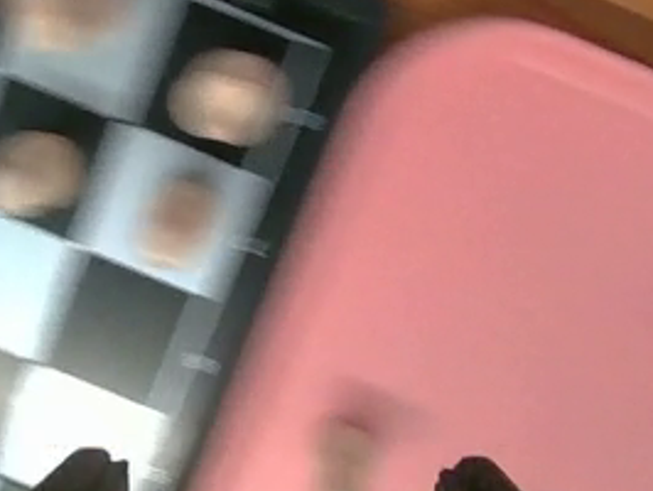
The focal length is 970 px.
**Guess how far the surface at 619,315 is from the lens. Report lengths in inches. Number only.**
9.4

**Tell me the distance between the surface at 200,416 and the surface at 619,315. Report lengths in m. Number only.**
0.104

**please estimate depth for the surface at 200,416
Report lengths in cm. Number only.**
23.3

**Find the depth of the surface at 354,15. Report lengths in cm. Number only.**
20.6

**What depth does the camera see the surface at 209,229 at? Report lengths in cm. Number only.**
21.9

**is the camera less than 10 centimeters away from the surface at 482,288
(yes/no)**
no

